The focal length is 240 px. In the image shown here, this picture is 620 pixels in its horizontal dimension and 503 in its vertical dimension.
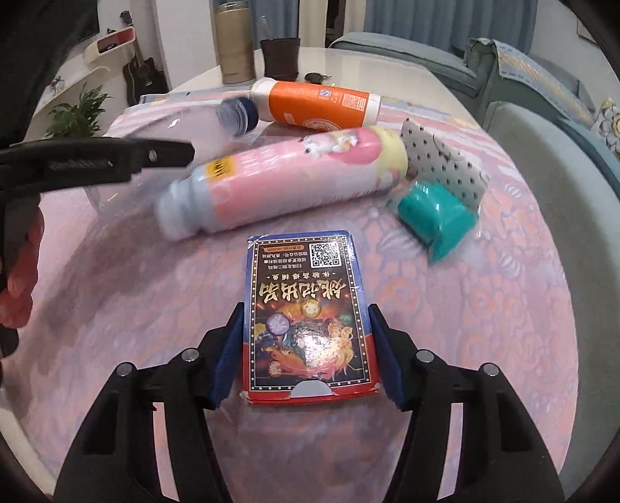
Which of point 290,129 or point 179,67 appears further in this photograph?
point 179,67

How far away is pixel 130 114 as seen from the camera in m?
0.338

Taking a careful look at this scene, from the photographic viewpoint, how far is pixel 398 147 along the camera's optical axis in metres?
0.140

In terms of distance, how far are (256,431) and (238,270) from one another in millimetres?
94

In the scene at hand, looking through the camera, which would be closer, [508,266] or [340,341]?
[340,341]

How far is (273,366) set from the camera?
9.3 cm

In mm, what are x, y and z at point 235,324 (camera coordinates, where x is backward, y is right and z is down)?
(-98, -33, 32)

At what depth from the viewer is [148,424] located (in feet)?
0.164

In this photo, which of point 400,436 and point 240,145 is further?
point 240,145

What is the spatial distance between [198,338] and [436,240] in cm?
15.2

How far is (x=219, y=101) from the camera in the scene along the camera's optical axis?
1.010 feet

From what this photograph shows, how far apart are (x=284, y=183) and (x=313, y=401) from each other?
0.116 metres

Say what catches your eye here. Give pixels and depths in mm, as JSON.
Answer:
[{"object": "pink tablecloth", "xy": [116, 290], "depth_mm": 130}, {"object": "dotted grey wrapper", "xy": [442, 163], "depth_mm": 141}, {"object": "teal cap", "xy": [433, 216], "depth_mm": 131}, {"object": "orange bottle", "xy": [318, 104], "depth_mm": 177}, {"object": "pink bottle", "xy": [279, 181], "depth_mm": 135}]

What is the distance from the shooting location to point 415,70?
555mm

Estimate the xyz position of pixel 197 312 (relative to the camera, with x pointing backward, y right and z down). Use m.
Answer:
(-0.126, -0.066, 0.035)

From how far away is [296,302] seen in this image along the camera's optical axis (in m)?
0.110

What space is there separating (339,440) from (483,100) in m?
1.223

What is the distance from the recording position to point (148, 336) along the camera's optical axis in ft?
0.376
